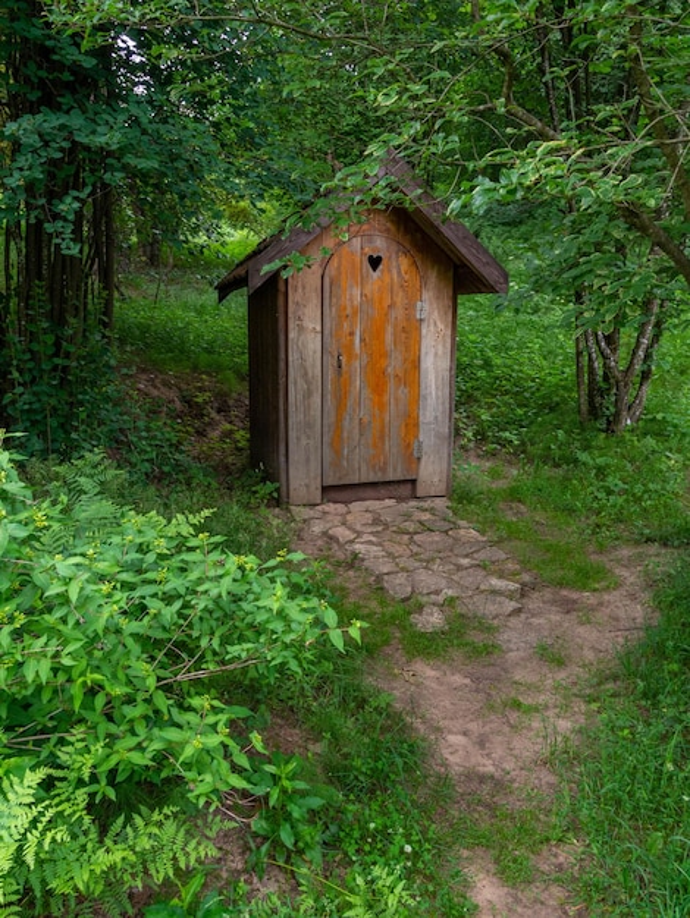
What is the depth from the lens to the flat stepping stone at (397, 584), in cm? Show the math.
Opposite edges: (382, 586), (412, 586)
Physical size across the line of sight ~ 21.0 cm
Apparent size = 412 - 382 = 30 px
Focal length ~ 730 px
Distance = focal length * physical size / apparent size = 730 * 21.0 / 30 = 511.0 cm
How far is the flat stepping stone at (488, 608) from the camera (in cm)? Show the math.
Opposite edges: (464, 599), (518, 611)
Physical size across the line of sight ~ 37.0 cm
Apparent size = sqrt((518 - 464)**2 + (611 - 599)**2) = 55 px
Distance = focal length * physical size / apparent size = 730 * 37.0 / 55 = 491.1 cm
